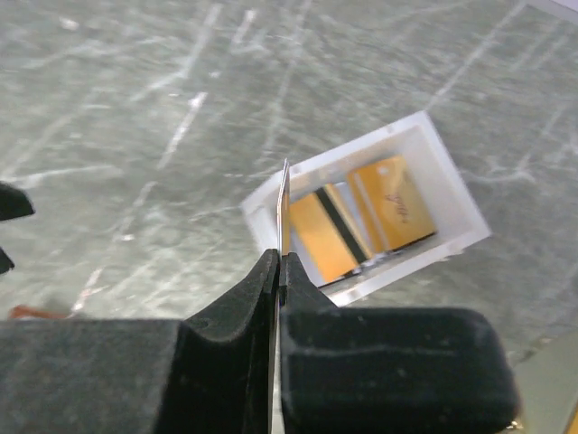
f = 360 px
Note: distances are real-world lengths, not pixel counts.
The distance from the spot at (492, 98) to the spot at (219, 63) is 31 centimetres.
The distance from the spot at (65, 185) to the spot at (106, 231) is 7 centimetres.
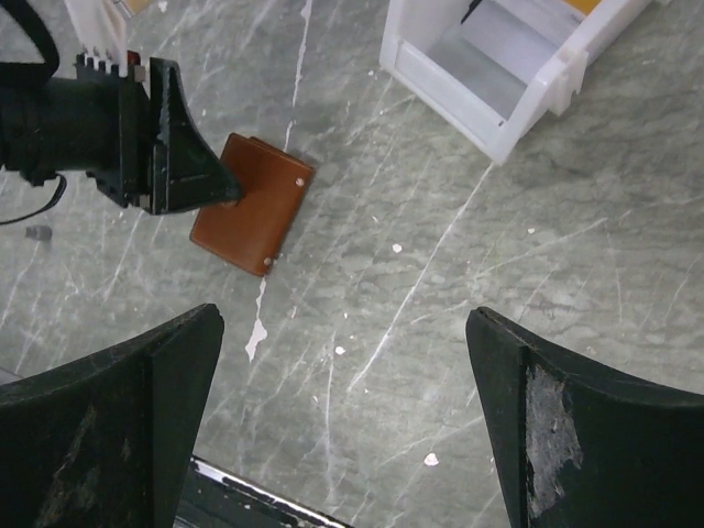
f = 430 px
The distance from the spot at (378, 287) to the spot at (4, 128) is 25 centimetres.
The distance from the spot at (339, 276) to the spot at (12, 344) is 45 centimetres.
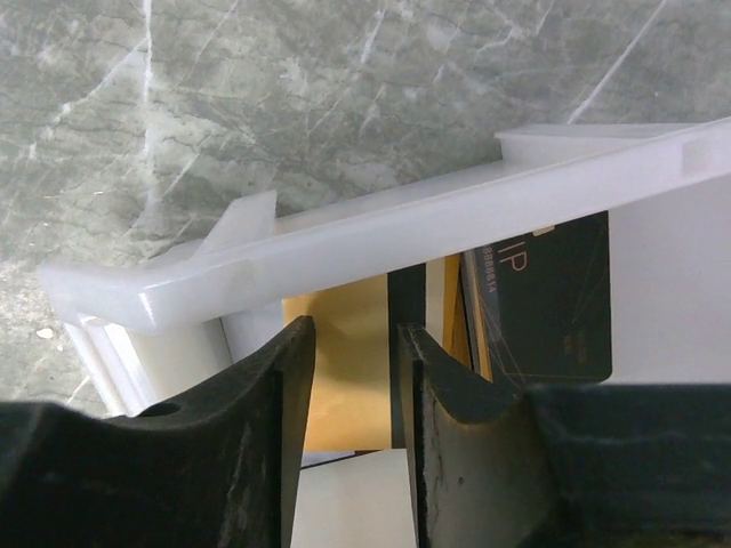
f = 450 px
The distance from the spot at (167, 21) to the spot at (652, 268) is 20 centimetres.
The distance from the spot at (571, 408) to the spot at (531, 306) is 13 centimetres.
